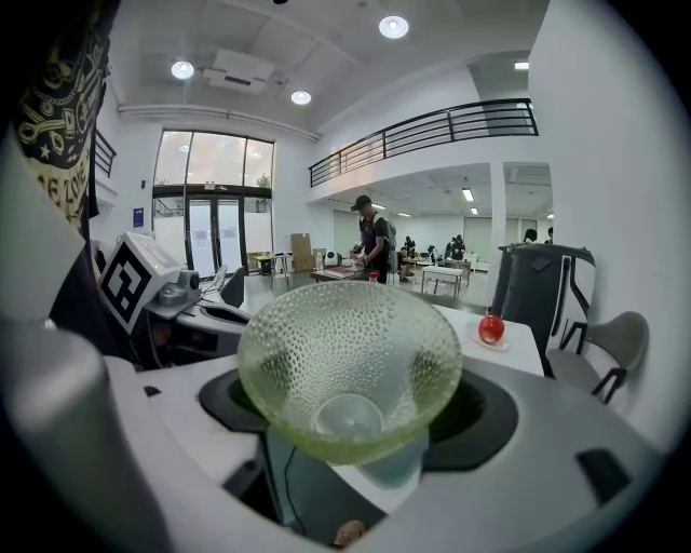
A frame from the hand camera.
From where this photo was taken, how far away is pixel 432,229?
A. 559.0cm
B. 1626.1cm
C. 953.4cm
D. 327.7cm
A
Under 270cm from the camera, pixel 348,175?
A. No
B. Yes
A
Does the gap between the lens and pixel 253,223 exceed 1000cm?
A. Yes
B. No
B
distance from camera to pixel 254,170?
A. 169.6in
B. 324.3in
A
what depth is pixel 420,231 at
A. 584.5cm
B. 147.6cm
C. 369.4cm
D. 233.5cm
A
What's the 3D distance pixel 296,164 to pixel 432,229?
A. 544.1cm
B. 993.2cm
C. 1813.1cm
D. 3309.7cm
A
